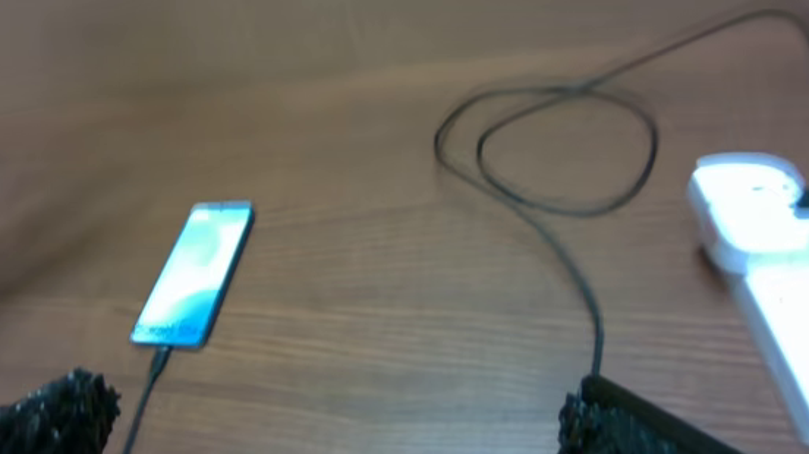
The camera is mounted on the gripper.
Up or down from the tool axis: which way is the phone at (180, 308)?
Down

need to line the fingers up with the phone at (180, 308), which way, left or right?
Left

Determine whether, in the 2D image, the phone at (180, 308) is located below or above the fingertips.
Above

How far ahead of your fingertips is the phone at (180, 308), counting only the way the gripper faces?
0.282 m

